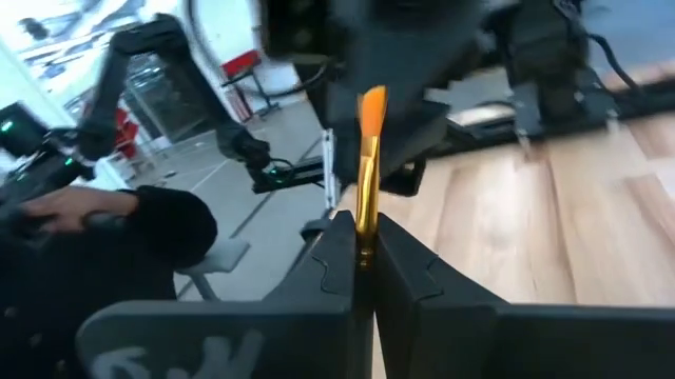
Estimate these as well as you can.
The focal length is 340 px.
distance from camera to the brush seen at (368,173) (millimeters)? Answer: Depth: 94 millimeters.
How much farther from the viewer is the surface at (595,80) than the surface at (314,278) (millimeters)? Answer: Depth difference is 436 millimeters.
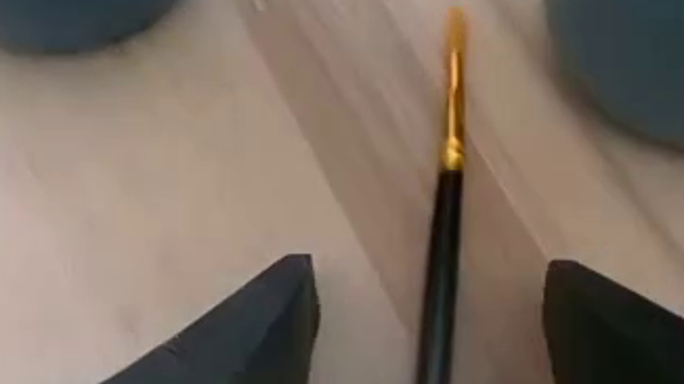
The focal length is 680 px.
distance from camera to the thin dark brush seen at (439,288) (millimeters)? Answer: Depth: 109 millimeters.
